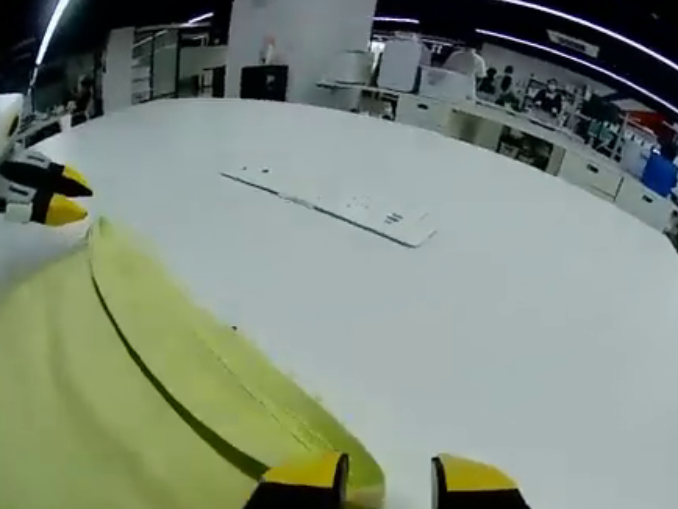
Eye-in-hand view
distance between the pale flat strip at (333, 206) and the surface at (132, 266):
21.1 cm
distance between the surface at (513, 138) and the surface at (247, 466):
495.0 cm
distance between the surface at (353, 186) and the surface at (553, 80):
663.0 cm
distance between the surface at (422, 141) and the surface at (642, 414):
67.9 cm
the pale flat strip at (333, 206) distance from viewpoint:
35.4 cm
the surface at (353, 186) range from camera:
41.0 cm
